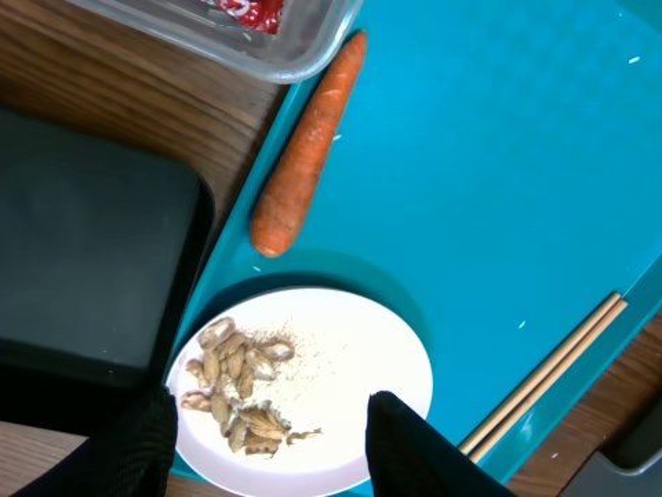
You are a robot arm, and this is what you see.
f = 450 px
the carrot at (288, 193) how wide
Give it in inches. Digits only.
0.8
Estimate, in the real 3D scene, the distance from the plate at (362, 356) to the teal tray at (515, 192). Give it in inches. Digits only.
5.8
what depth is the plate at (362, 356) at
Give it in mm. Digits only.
311
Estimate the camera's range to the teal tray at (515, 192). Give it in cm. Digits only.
28.2
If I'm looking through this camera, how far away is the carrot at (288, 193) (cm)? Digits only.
24.4
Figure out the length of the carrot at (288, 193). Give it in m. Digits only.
0.127
